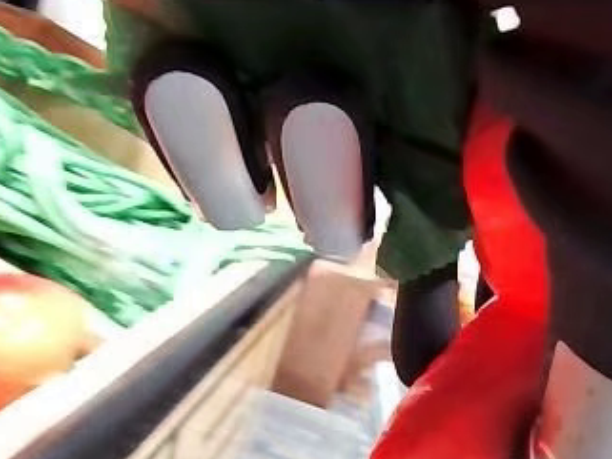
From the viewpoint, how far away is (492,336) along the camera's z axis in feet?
0.330

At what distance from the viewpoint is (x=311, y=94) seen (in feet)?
0.329

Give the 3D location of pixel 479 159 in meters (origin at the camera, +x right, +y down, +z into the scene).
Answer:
(0.028, -0.011, 0.092)

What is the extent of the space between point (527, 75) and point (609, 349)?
39 millimetres

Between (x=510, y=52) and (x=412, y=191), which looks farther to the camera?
(x=412, y=191)

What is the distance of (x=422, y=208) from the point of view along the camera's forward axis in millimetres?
118

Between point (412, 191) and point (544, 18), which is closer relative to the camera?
point (544, 18)

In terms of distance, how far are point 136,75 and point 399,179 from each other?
4.9cm

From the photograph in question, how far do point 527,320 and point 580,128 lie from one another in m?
0.049

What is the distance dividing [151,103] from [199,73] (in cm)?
1.1

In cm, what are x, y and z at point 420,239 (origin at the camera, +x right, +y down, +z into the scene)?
(2.6, 0.2, 12.8)

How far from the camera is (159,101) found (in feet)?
0.358

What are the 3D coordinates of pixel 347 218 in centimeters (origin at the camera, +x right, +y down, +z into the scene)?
(0.9, -0.2, 11.7)

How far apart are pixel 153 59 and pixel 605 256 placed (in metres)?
0.080

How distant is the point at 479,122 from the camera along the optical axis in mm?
91

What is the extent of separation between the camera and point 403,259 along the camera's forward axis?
13.8cm

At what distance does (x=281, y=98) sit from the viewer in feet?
0.343

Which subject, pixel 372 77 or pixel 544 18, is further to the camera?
pixel 372 77

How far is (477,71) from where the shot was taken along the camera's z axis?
3.35 inches

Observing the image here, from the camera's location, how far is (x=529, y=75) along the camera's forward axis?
0.064m
